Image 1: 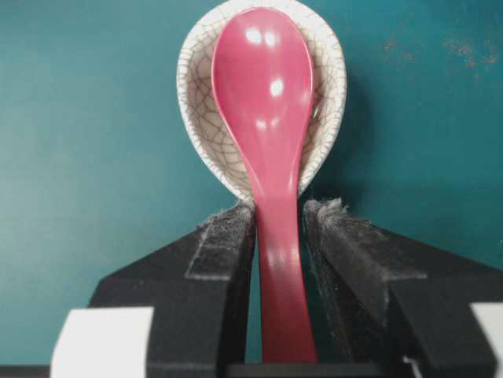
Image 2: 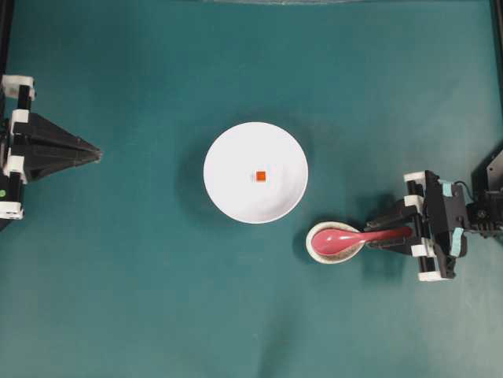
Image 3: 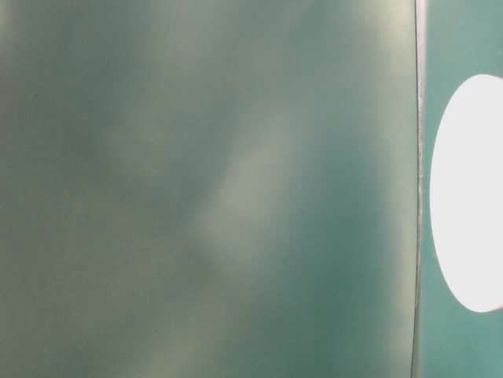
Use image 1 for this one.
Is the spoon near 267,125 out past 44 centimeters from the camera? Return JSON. {"estimate": false}
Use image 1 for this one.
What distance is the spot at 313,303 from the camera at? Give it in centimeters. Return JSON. {"estimate_cm": 18.6}
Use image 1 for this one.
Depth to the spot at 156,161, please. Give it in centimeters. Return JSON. {"estimate_cm": 20.6}
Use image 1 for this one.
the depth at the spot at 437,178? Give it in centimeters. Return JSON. {"estimate_cm": 19.8}
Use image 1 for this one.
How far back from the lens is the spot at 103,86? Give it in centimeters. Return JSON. {"estimate_cm": 22.1}
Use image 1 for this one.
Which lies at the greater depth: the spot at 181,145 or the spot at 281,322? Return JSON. {"estimate": "spot at 181,145"}
